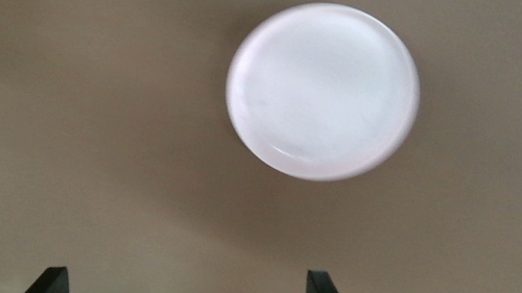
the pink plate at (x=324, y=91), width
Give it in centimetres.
Around 18.5 cm across.

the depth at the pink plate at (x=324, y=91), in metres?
The camera is 0.420 m from the pink plate at (x=324, y=91).

